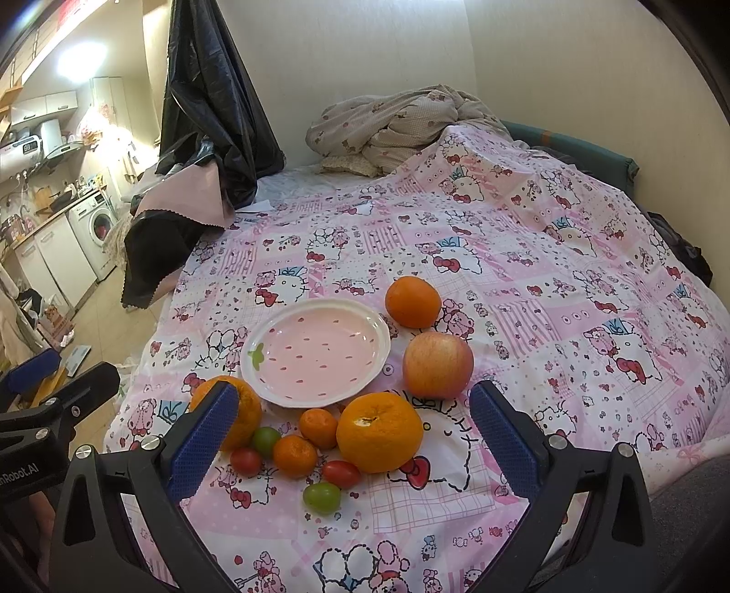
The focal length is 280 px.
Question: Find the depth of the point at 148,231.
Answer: 18.8 in

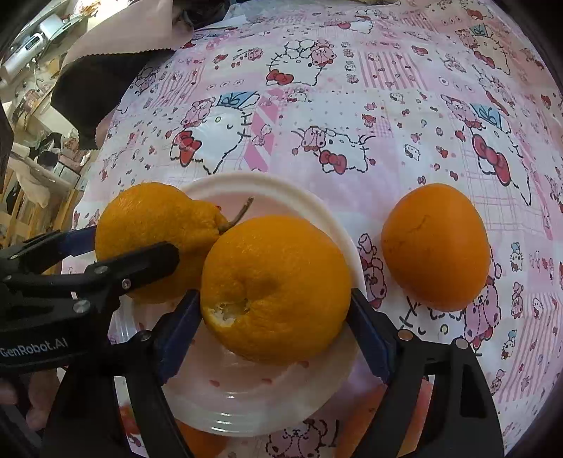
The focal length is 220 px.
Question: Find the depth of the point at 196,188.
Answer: 6.9 in

